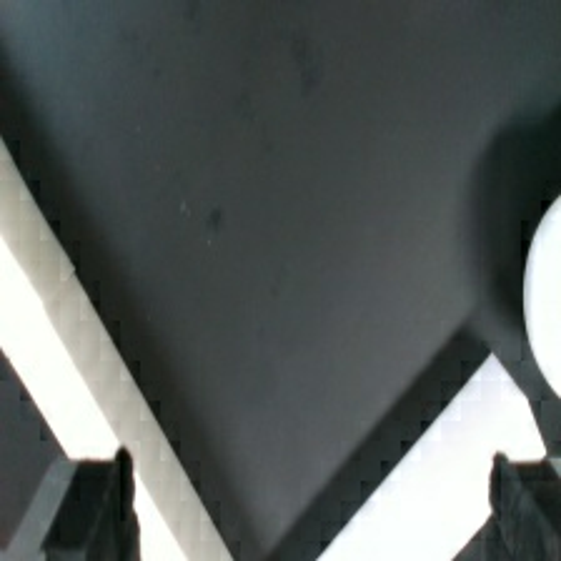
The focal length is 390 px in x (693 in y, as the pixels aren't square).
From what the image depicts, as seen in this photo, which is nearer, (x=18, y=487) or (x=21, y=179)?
(x=21, y=179)

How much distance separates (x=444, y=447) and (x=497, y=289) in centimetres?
5.3

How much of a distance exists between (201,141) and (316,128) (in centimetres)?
5.4

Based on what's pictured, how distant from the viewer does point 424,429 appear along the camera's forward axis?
213 mm

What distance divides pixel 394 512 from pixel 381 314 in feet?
0.185

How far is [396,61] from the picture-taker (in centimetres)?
18.2

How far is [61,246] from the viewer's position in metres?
0.189

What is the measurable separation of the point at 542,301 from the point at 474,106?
58 mm

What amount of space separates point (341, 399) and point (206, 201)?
0.297ft

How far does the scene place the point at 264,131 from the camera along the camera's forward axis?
18.5 centimetres

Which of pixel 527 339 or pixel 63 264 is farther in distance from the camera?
pixel 527 339

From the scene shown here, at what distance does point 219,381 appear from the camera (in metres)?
0.204

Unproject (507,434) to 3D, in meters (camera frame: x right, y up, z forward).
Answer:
(0.101, -0.041, 0.181)

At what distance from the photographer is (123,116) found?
0.181 metres

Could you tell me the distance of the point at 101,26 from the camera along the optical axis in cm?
17.5

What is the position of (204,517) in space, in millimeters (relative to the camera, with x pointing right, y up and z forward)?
(-43, -72, 211)

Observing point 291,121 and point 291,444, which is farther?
point 291,444

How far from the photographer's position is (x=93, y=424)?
17.0 centimetres

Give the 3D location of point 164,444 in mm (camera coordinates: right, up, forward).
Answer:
(-62, -48, 202)

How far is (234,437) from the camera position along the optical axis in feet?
0.688

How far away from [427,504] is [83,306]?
171mm
